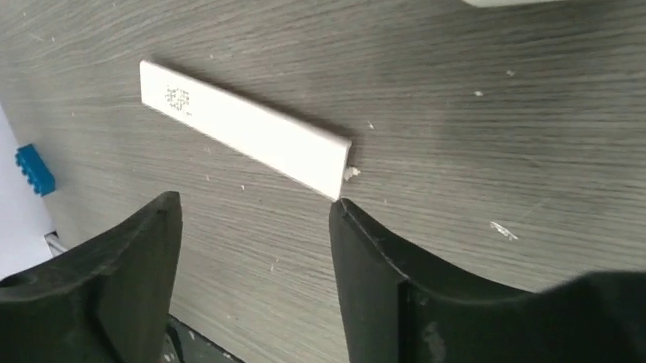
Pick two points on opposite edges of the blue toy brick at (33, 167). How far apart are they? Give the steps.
Real size ≈ 6.9 cm
Endpoints: (21, 148), (49, 193)
Size in pixels = √((49 − 21)² + (193 − 148)²) = 53 px
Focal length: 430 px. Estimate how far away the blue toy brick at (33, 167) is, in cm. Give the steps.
Distance = focal length × real size / size in pixels = 430 × 6.9 / 53 = 56.0 cm
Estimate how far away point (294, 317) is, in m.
0.277
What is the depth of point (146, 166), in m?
0.346
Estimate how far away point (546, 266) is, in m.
0.149
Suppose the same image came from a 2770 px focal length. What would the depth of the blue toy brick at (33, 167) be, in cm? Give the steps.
Distance = focal length × real size / size in pixels = 2770 × 6.9 / 53 = 360.6 cm
